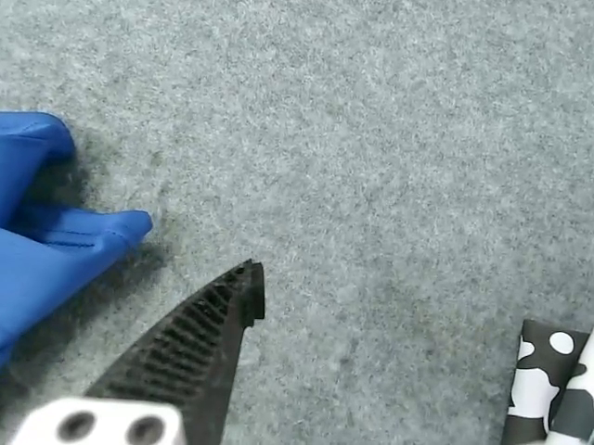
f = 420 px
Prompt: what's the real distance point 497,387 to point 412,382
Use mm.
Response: 38 mm

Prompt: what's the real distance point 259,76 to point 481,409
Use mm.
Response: 196 mm

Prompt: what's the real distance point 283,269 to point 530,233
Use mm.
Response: 121 mm

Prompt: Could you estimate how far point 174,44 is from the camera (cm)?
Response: 23.2 cm

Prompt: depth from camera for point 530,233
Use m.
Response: 0.205 m

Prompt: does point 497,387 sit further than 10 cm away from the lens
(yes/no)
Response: yes

